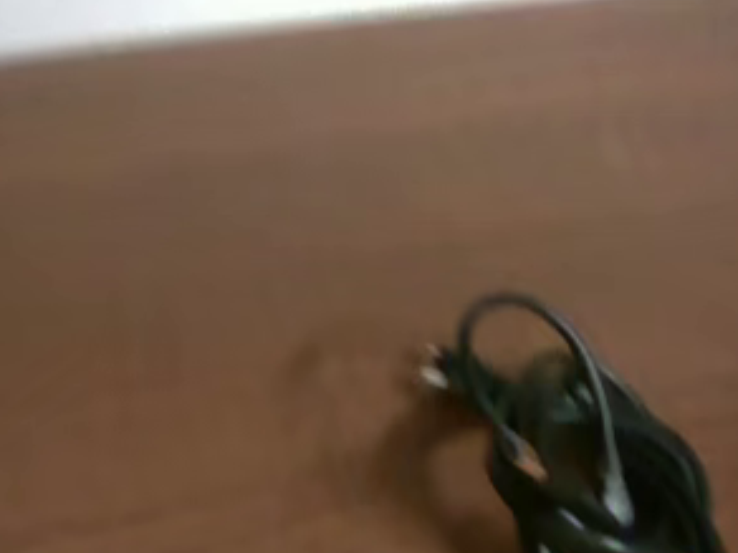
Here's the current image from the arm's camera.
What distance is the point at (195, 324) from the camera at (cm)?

40.1 cm.

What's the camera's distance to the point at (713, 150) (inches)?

21.5 in.

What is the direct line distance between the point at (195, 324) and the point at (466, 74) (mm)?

292 mm.

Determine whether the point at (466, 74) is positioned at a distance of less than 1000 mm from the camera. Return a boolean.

True

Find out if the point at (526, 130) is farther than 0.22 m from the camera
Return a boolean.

True

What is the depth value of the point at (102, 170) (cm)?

48.2 cm.

